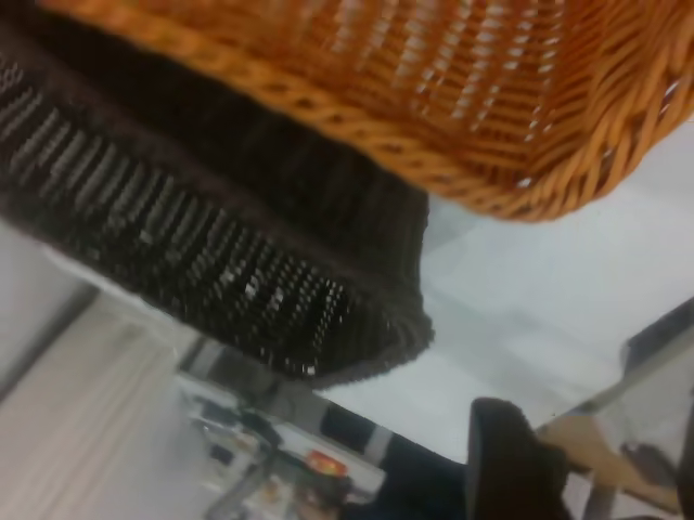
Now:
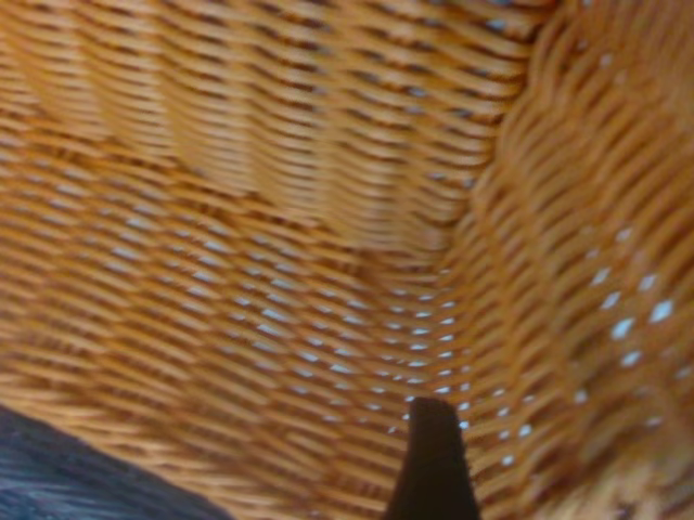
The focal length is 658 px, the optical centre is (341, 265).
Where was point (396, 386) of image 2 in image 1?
[528, 65]
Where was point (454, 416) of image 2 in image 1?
on the gripper
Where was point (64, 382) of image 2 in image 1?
[248, 49]
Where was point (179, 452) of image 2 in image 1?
[341, 106]
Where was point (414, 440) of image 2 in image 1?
on the gripper
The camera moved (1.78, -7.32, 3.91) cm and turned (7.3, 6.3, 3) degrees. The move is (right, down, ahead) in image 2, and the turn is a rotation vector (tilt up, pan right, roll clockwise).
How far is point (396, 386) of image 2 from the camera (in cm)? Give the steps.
In image 1: (528, 65)
Lens distortion: small
Without the rotation = (528, 65) rotated by (-7.3, -6.3, -3) degrees = (440, 150)
Parallax in y = 150 − 386 = -236 px
Pixels from centre = 150 − 265 = -115 px
Depth = (focal length × move down − pixels from centre × move ahead) / parallax = (658 × (-7.32) − (-115) × 3.91) / (-236) = (-4816.56 − (-449.65)) / (-236) = -4366.91 / (-236) = 18.5 cm
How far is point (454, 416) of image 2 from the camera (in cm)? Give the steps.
In image 1: it moves with the camera, so can't triangulate
Depth ≈ 11.3 cm
